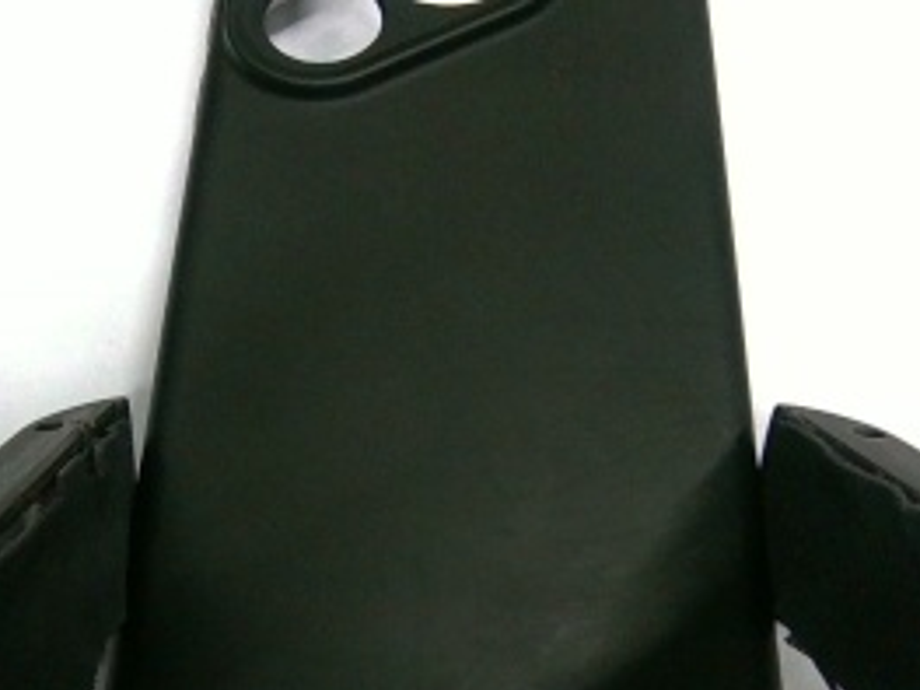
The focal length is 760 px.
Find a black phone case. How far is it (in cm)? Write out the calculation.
Pixel: (449, 653)
Edge pixels: (152, 420), (750, 420)
Span in the image = 750 - 152 = 598 px
Real span ≈ 7.2 cm
Depth = focal length * real span / span in the image = 760 * 7.2 / 598 = 9.2 cm
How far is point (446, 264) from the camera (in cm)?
9.6
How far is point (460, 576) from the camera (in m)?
0.087
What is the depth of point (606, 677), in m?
0.084
